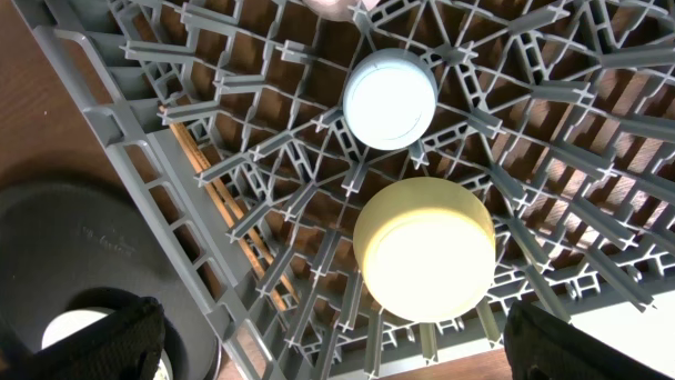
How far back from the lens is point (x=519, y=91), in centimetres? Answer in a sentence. The distance from the camera to point (x=519, y=91) is 30.2 centimeters.
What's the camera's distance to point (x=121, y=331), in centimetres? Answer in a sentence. The distance between the camera and point (x=121, y=331) comes out to 7.7 centimeters.
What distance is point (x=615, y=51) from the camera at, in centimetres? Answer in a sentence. Along the camera's viewing axis, point (x=615, y=51) is 27.8 centimeters out.
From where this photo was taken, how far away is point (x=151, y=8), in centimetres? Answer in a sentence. The distance between the lens and point (x=151, y=8) is 32.7 centimeters.
